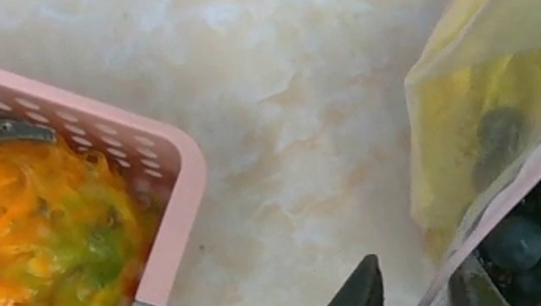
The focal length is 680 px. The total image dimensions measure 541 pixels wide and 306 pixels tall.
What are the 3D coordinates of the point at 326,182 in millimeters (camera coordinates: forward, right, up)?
(353, 30, -16)

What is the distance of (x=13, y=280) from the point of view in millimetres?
239

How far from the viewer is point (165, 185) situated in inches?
12.47

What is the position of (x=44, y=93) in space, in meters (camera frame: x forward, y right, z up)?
(0.270, -0.080, 0.021)

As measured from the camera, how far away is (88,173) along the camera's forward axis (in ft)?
0.883

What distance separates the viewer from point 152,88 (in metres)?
0.360

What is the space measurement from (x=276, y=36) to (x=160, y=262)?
158 mm

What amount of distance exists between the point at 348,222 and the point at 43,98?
0.507 feet

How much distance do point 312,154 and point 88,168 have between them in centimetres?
12.3

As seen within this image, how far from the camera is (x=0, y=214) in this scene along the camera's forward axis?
244mm

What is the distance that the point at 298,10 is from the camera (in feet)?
1.228

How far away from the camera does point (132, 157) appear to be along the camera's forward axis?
0.298 meters

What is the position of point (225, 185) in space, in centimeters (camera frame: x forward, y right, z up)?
(35.0, -2.1, -1.7)

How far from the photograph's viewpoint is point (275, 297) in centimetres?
33.8

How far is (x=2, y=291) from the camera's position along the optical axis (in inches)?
9.35

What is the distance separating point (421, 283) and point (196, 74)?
157 millimetres
